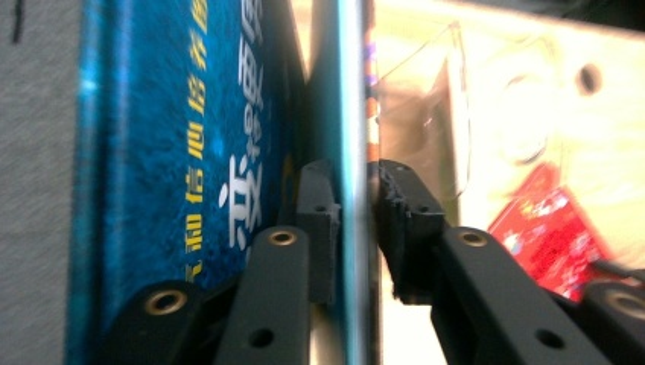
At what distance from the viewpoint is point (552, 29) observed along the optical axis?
0.489 metres

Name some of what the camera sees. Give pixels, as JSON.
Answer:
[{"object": "thin blue board", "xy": [350, 114]}]

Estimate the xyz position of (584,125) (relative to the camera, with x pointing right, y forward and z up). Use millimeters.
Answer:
(397, 495, 87)

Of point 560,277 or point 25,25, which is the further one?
point 25,25

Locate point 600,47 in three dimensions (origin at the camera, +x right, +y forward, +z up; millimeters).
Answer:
(441, 521, 214)

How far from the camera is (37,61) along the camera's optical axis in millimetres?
811

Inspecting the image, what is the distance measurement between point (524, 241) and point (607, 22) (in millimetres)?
1596

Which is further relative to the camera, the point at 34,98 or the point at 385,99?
the point at 34,98

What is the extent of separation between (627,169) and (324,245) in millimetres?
657

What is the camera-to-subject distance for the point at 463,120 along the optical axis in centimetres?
26.2

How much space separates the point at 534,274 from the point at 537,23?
35.9 centimetres

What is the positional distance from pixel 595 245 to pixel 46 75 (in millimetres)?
1186

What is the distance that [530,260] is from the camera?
42.4 centimetres

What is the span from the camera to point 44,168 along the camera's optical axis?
796mm

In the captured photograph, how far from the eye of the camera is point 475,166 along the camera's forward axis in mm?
259

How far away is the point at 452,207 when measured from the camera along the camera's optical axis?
0.911 feet

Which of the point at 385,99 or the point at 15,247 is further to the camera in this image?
the point at 15,247

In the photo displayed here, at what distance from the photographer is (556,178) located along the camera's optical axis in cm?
46.2
